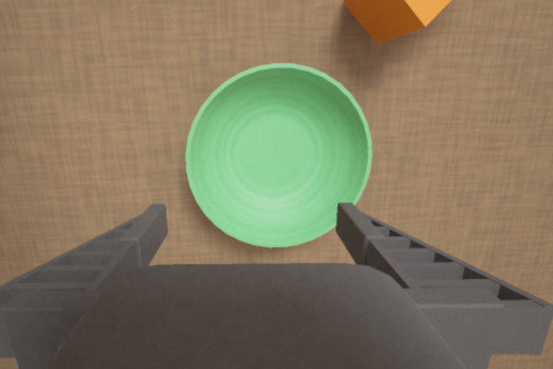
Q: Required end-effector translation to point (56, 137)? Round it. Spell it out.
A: left eighteen centimetres, up one centimetre and forward fifteen centimetres
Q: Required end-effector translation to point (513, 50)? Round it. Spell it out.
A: right twenty-four centimetres, up nine centimetres and forward seventeen centimetres
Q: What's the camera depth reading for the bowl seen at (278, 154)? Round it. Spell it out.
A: twenty-eight centimetres
